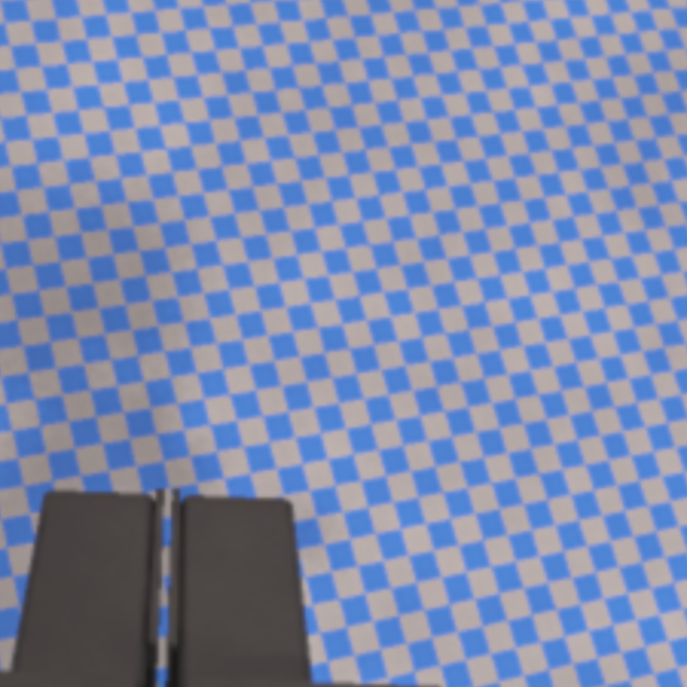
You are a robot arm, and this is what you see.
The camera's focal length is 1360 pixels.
**Please report the distance between the lens and the surface at (96, 105).**
Around 451 millimetres.

**Distance of the surface at (392, 87) from the lens?**
Close to 492 millimetres.

**At what distance from the camera does the surface at (319, 181) appear?**
Looks like 468 millimetres.

**Depth reading at the surface at (682, 242)?**
508 millimetres or so.

**what depth is the surface at (532, 548) at**
444 millimetres, roughly.

**How far back from the lens is the surface at (294, 346)?**
443 millimetres from the camera.

**What is the true 3D distance from the surface at (532, 548) to the surface at (294, 346)?**
I'd say 100 millimetres.

